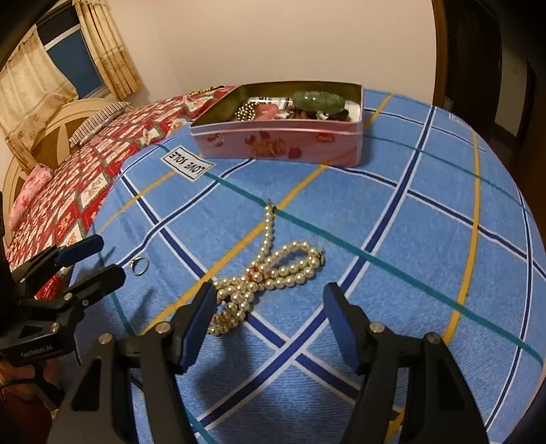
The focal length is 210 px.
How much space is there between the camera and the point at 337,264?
0.13 meters

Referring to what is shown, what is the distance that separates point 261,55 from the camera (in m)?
1.10

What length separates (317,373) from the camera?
91 millimetres

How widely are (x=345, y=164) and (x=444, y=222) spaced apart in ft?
0.35

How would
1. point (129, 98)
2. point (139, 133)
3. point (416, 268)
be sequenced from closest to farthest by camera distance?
point (416, 268) < point (139, 133) < point (129, 98)

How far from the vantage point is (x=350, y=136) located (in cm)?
15.7

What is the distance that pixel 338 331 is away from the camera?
0.09 meters

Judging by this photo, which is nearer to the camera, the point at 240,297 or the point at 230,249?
the point at 240,297

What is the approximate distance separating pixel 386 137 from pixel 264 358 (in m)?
0.25

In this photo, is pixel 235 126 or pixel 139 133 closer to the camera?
pixel 235 126

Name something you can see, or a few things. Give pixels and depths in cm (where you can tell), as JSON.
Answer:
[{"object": "blue plaid tablecloth", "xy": [426, 212], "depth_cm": 13.1}, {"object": "green bracelet", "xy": [319, 101]}, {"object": "pink tin", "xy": [276, 145], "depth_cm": 19.7}, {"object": "pearl necklace", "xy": [269, 269]}]

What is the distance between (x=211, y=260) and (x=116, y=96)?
2.25 meters

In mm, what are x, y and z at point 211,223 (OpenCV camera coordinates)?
(-47, -8, 175)

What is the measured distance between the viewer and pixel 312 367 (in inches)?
3.70

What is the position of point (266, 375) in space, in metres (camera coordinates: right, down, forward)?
(0.000, 0.078, 0.096)

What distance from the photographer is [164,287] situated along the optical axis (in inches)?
5.71

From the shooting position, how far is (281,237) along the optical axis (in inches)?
5.99

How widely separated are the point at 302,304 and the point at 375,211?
0.09 m
